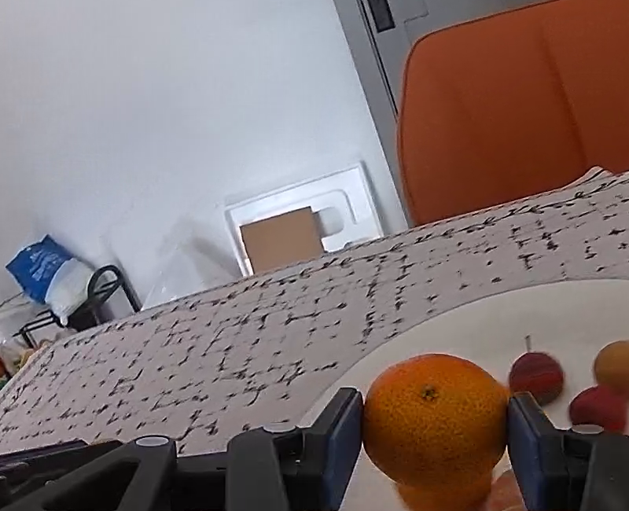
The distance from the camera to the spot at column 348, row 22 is 1.56 m.
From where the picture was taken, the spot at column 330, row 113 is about 1.69 m away.
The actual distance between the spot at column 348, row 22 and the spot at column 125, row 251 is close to 1.07 m.
